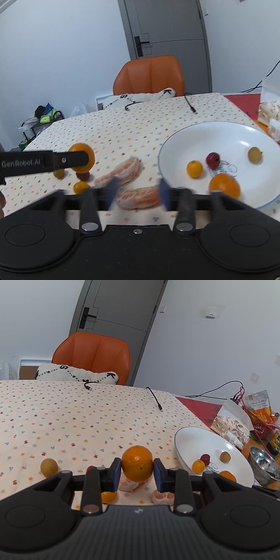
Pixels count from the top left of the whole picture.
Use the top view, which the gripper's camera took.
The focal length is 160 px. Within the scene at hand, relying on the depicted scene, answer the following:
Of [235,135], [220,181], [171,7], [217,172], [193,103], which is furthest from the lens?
[171,7]

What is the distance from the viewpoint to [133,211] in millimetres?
205

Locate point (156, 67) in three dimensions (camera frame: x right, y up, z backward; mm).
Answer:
(103, 456, -942)

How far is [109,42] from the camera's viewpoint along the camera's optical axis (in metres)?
1.507

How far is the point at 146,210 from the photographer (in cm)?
20.3

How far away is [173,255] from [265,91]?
1.369 ft

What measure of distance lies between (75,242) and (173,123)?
1.268ft

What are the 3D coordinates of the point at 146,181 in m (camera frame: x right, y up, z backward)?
(0.010, -0.066, -0.253)

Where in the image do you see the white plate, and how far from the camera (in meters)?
(229, 128), 0.275 meters

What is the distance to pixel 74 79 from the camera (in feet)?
5.598

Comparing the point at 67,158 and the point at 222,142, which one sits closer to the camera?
the point at 67,158

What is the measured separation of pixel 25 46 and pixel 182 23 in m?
1.947

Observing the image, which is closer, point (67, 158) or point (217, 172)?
point (67, 158)

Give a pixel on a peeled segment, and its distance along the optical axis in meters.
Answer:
(139,197), 0.199 meters

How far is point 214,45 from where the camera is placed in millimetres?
1324

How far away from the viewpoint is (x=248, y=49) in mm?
810

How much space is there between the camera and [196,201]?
8.1 cm

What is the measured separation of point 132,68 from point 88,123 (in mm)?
639

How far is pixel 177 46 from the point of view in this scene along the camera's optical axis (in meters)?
1.514
